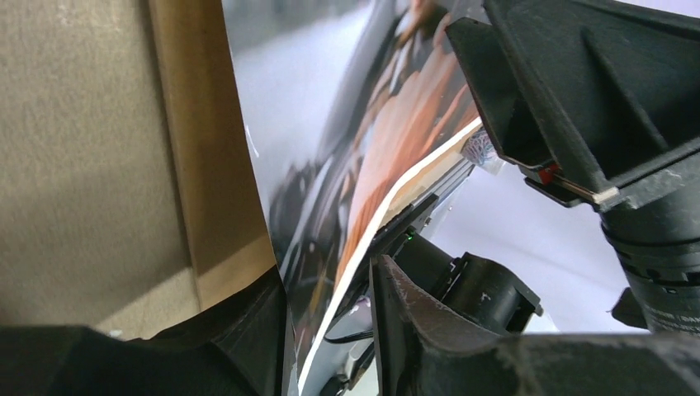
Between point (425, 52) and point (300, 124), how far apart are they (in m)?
0.095

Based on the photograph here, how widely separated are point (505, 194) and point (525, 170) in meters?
0.454

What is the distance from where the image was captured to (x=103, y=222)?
88 mm

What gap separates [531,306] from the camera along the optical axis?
34.0 centimetres

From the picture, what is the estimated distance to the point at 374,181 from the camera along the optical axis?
0.747 ft

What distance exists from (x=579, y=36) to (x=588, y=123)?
1.17 inches

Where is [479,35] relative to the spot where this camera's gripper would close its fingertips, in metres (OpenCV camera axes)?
(0.074, -0.114, 0.040)

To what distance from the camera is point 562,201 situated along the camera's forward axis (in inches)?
6.21

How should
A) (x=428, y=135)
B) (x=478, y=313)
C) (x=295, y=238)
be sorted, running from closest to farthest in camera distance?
(x=295, y=238) → (x=428, y=135) → (x=478, y=313)

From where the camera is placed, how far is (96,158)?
77 millimetres

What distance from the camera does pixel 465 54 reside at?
191 millimetres

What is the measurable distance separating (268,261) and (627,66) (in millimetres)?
168

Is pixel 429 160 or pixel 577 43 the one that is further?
pixel 429 160

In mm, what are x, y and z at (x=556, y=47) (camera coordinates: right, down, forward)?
(70, -53, 122)

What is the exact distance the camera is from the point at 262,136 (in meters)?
0.111

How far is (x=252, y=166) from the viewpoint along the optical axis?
0.123 metres

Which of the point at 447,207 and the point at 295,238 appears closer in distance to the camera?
the point at 295,238

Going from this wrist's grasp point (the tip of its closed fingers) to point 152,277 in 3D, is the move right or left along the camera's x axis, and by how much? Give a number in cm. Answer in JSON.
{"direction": "left", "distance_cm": 5.8}

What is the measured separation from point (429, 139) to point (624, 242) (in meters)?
0.154

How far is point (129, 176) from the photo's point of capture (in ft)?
0.283

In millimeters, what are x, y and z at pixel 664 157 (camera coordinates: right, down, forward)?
(101, -14, 114)

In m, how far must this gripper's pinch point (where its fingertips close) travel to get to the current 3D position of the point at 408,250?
0.240

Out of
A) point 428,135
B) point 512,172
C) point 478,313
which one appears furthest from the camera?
point 512,172

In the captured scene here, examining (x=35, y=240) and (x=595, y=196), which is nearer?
(x=35, y=240)

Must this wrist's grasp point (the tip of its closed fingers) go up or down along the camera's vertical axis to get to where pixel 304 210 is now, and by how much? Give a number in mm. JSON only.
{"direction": "up", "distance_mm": 21}

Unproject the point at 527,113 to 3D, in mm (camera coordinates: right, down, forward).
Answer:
(97, -50, 199)

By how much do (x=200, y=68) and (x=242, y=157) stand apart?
3.7 cm
